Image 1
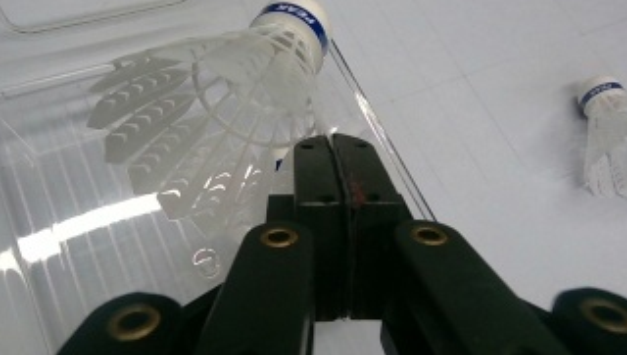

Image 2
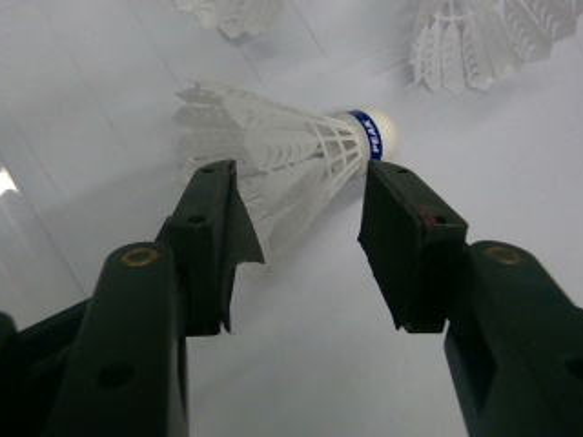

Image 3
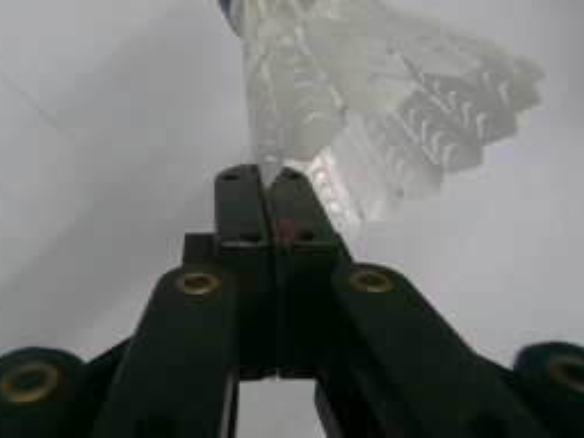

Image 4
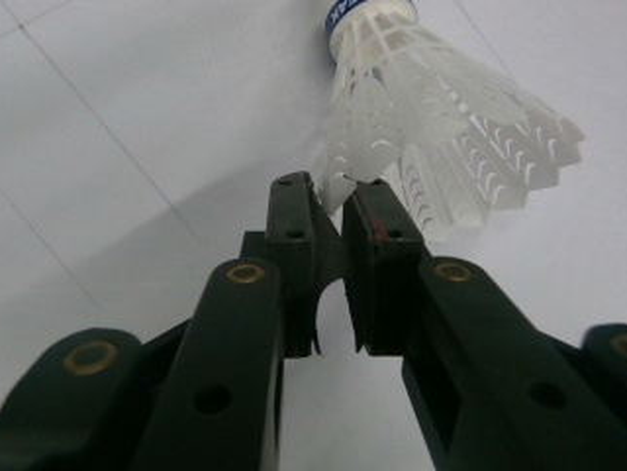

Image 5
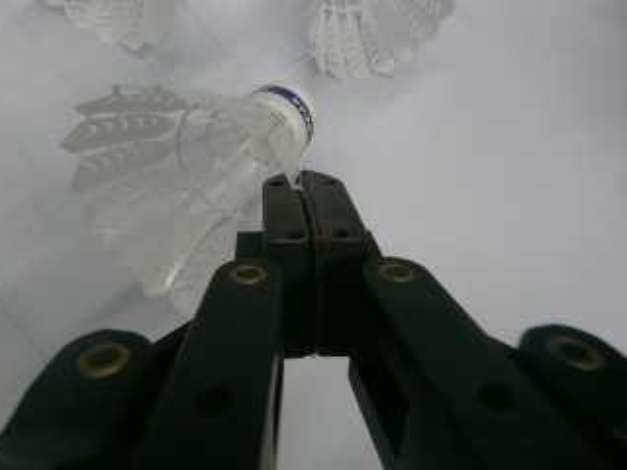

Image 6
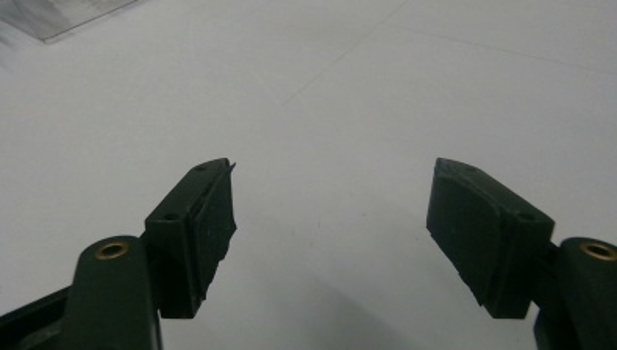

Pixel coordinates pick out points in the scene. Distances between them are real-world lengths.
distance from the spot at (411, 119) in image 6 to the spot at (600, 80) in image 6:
12.4 cm
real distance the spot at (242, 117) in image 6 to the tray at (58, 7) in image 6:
26.6 cm
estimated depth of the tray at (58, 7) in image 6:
32.7 cm
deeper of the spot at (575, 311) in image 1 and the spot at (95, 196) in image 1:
the spot at (95, 196) in image 1
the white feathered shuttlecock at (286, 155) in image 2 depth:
12.0 cm
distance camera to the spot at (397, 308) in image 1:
8.0 cm
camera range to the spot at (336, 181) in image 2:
13.3 cm
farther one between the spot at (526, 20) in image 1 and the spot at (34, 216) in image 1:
the spot at (526, 20) in image 1
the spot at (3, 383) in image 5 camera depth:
13.6 cm
